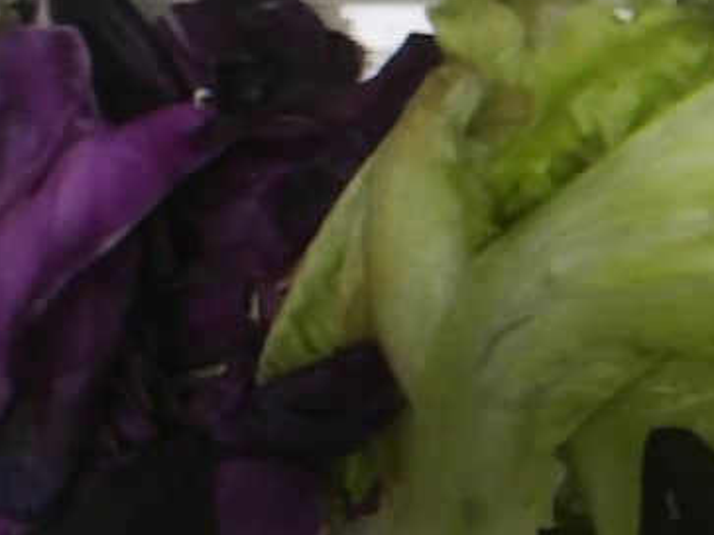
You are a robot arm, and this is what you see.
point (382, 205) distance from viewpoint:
14.7 cm.
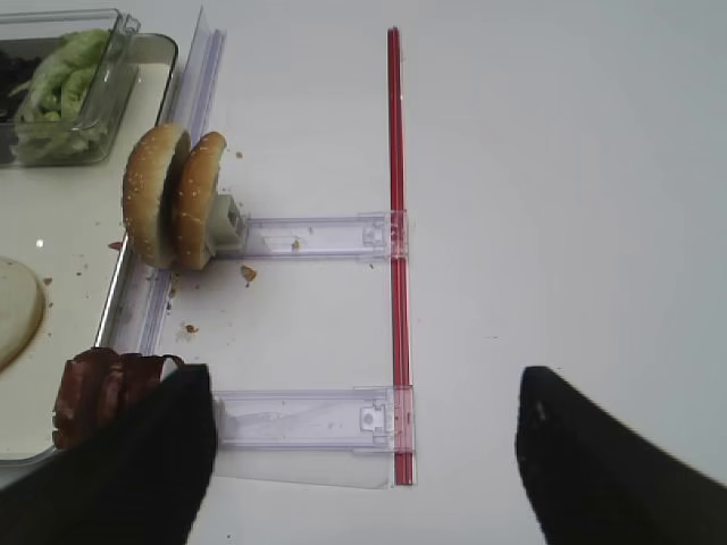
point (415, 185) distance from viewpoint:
42.2 cm.
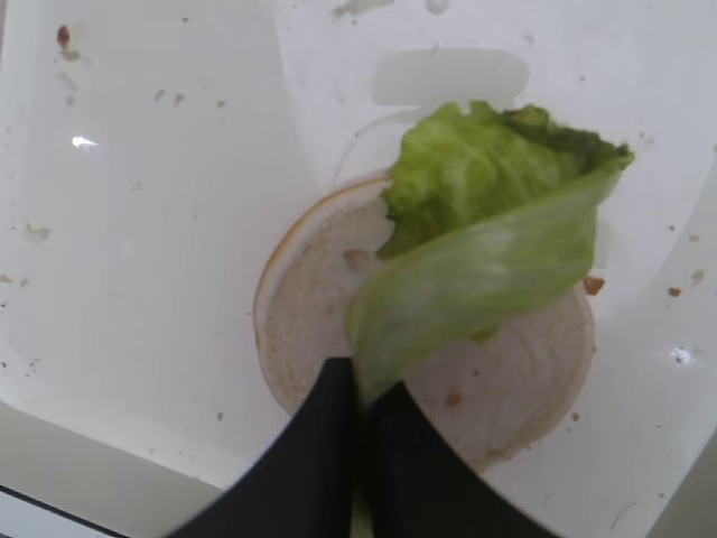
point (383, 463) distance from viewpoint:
8.1 cm.
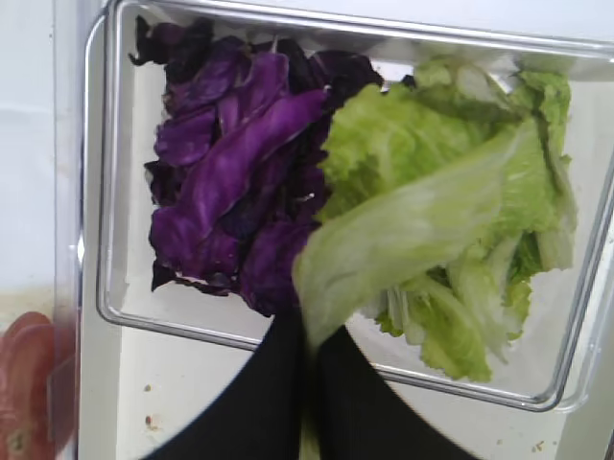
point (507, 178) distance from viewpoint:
17.9 cm.
